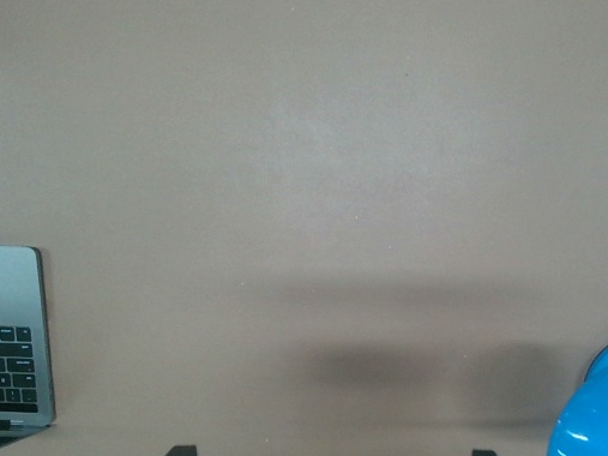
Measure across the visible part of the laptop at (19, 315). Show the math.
Actual size ≈ 22.9 cm
Edges: (19, 246), (19, 438)
Size in pixels = 438 − 246 = 192 px
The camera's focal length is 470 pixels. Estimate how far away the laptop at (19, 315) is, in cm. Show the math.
Distance = focal length × actual size ÷ size in pixels = 470 × 22.9 ÷ 192 = 56.1 cm
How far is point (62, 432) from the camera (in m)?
0.555
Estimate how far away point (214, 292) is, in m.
0.527
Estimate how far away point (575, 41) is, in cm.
48.2
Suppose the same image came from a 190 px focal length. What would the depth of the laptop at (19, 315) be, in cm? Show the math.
Distance = focal length × actual size ÷ size in pixels = 190 × 22.9 ÷ 192 = 22.7 cm
